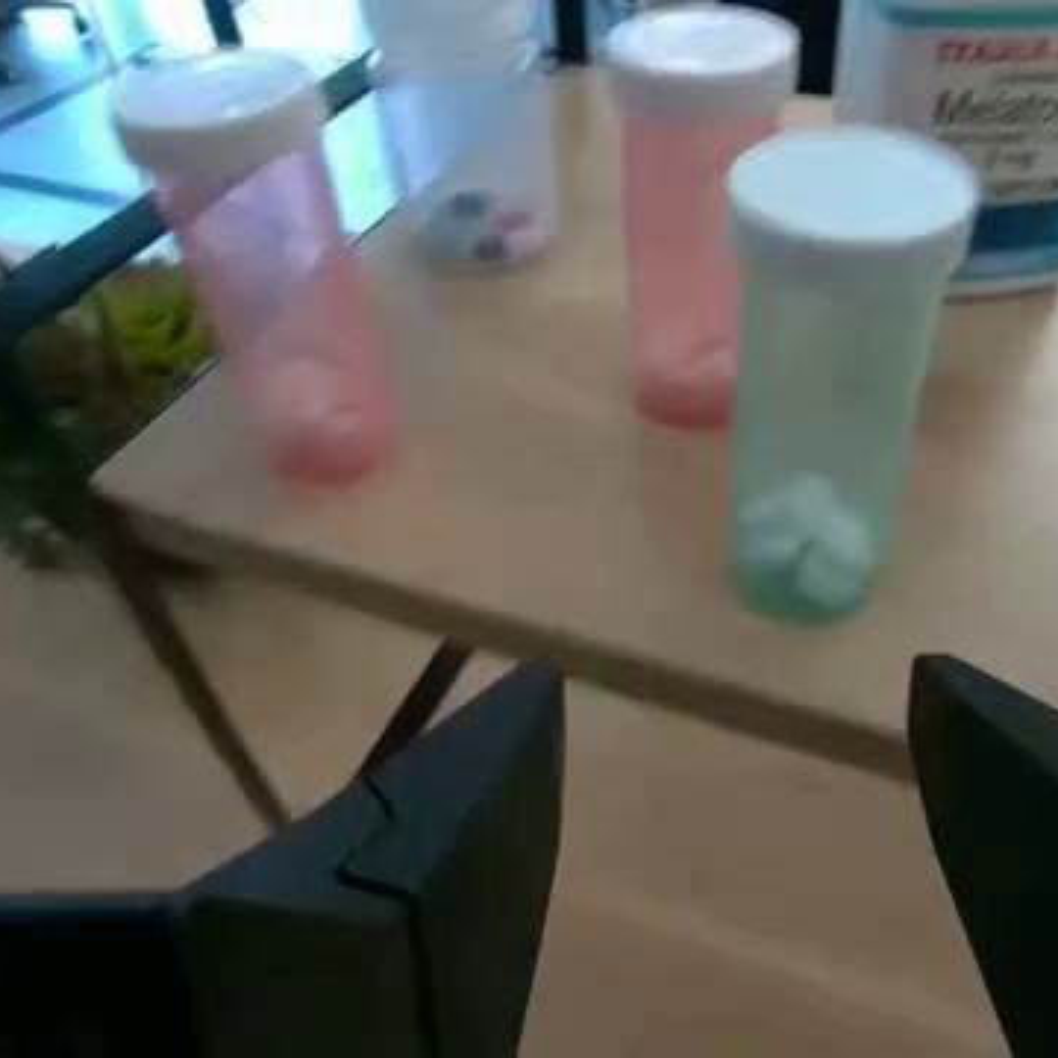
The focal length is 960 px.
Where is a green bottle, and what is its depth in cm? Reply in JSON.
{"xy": [836, 383], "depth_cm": 11.3}
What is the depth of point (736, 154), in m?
0.137
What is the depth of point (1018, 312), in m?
0.194
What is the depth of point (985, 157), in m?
0.171
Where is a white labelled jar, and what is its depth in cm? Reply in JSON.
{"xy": [994, 119], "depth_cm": 16.6}
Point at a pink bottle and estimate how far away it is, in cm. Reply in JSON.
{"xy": [268, 280], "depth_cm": 13.8}
